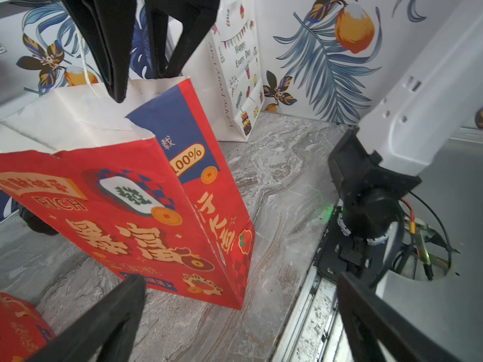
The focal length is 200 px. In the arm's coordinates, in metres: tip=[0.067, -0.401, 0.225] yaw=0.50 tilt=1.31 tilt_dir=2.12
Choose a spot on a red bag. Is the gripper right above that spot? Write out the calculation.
Red bag: pixel (2, 331)
Where the gripper would land: (275, 360)
Gap right in the picture ≈ -0.306 m
Gap up in the picture ≈ 0.022 m
Picture right, in the arm's axes = (cos(yaw), sin(yaw)) = (cos(0.50), sin(0.50)) = (0.878, 0.479)
Picture up, in the arm's axes = (-sin(yaw), cos(yaw)) = (-0.479, 0.878)
Move = gap right · picture right + gap up · picture up = -0.306 · (0.878, 0.479) + 0.022 · (-0.479, 0.878) = (-0.279, -0.127) m
New position = tip + move = (0.067, -0.401) + (-0.279, -0.127) = (-0.212, -0.528) m
Length of the move = √((-0.279)² + (-0.127)²) = 0.307 m
Lined up (within 0.02 m)? 0.307 ≥ 0.02, so no
